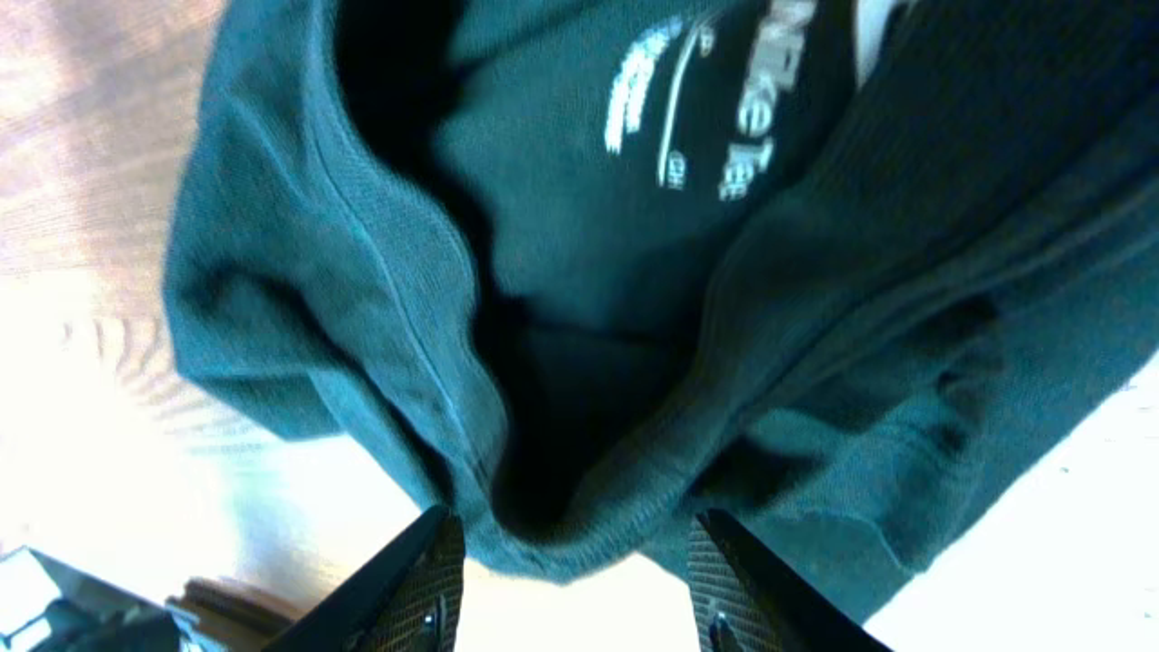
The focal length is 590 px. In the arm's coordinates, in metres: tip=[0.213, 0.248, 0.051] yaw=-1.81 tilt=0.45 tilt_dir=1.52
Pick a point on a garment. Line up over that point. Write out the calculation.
Garment: at (658, 268)
Spot straight below the gripper: (615, 469)
Gap right in the image ≈ -0.005 m, after correcting for the viewing angle (in raw pixels, the point is right of the landing spot)
Gap up in the image ≈ 0.025 m
Image right, in the arm's axes = (cos(yaw), sin(yaw)) = (cos(-1.81), sin(-1.81)) = (-0.237, -0.972)
Image up, in the arm's axes = (-sin(yaw), cos(yaw)) = (0.972, -0.237)
Move = gap right × image right + gap up × image up = -0.005 × (-0.237, -0.972) + 0.025 × (0.972, -0.237) = (0.025, -0.001) m
Target = tip + move = (0.213, 0.248) + (0.025, -0.001) = (0.238, 0.247) m
Distance to move = √(0.025² + (-0.001)²) = 0.025 m
Already lined up (within 0.02 m)? 0.025 ≥ 0.02, so no
